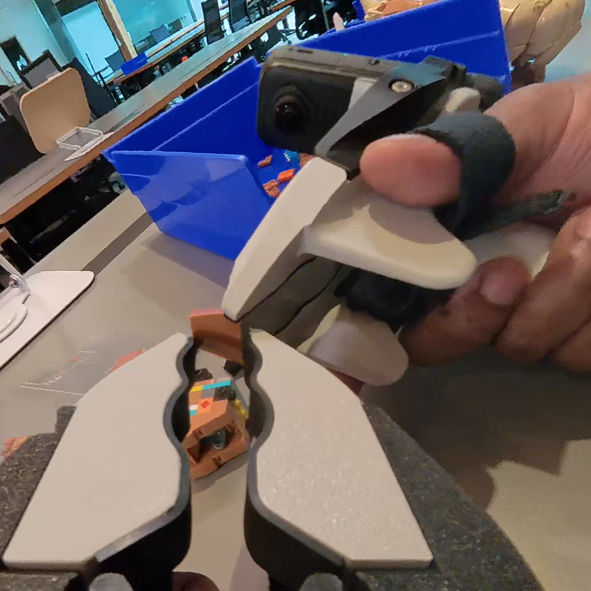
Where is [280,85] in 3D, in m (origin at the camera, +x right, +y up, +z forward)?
(-0.011, 0.100, 0.227)

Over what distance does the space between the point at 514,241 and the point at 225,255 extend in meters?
0.253

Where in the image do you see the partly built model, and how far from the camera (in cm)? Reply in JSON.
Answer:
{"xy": [215, 425], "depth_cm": 18.5}

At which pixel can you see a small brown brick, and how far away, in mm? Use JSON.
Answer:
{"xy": [213, 331], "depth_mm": 131}

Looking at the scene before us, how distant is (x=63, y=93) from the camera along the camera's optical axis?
1.785 m

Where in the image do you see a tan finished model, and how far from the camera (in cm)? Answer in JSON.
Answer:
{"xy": [541, 4], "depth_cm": 39.5}

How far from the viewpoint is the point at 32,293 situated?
471 mm

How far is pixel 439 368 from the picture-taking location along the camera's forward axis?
21.6cm

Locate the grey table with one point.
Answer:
(524, 540)

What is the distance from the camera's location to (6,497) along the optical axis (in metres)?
0.060

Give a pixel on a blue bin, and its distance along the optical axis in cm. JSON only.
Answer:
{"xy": [196, 190], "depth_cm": 31.9}

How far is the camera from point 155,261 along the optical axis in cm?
43.3

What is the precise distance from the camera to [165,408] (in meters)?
0.087

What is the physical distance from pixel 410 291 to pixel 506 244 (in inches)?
1.34

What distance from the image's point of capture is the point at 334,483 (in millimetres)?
73

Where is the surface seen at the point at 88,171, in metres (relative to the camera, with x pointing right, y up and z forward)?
(-1.022, 0.589, 1.976)

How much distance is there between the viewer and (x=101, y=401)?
0.284 feet
